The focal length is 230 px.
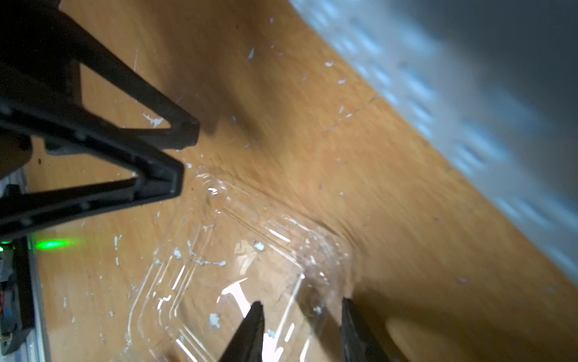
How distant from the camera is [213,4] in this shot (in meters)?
0.162

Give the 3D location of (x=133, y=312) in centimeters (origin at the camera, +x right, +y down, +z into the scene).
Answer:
(-11.8, 9.4, 17.2)

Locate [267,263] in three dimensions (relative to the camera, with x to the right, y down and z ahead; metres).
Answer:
(-0.011, 0.041, 0.118)

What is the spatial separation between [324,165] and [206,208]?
0.271 feet

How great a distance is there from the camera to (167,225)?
0.163 m

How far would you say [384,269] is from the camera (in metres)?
0.090

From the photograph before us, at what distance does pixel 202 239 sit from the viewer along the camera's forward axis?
0.144 m

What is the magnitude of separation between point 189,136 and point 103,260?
0.159m

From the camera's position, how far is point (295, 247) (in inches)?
4.36

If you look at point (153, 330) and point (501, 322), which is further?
point (153, 330)

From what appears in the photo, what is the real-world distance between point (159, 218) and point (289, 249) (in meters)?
0.111

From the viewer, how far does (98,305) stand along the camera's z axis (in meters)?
0.200

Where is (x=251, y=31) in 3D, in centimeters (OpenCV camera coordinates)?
(-2.2, -8.5, 14.0)

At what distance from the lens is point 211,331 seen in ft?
0.433

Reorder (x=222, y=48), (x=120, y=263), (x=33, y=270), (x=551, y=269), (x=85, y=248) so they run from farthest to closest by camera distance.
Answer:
1. (x=33, y=270)
2. (x=85, y=248)
3. (x=120, y=263)
4. (x=222, y=48)
5. (x=551, y=269)

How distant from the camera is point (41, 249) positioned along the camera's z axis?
0.906 ft

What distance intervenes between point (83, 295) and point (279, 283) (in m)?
0.221

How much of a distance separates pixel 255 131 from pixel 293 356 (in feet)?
0.358

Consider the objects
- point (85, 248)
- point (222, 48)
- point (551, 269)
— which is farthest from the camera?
point (85, 248)

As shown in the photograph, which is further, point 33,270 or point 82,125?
point 33,270

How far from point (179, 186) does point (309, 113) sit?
0.069m

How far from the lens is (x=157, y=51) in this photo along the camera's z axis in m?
0.192

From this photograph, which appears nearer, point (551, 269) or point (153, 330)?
point (551, 269)
